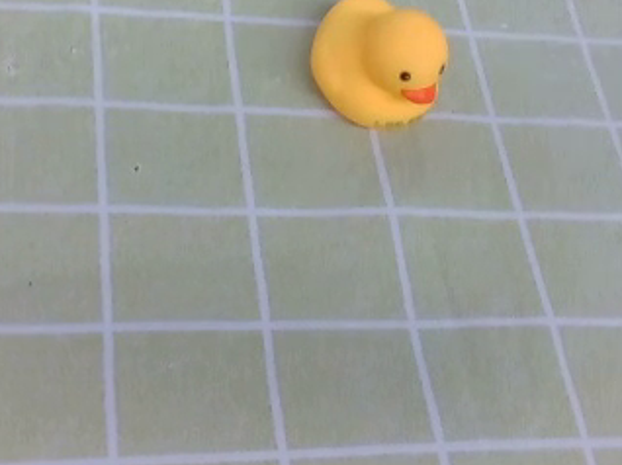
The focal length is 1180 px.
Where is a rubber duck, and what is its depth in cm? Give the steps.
Position in the image: (378, 53)
Edge pixels: (354, 121), (397, 8)
Apparent span = sqrt((397 - 354)^2 + (121 - 8)^2) = 121 px
Physical span ≈ 4.2 cm
Depth = focal length * physical span / apparent span = 1180 * 4.2 / 121 = 41.0 cm
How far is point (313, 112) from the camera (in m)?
0.416
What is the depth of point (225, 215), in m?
0.383
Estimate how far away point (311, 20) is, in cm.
44.3
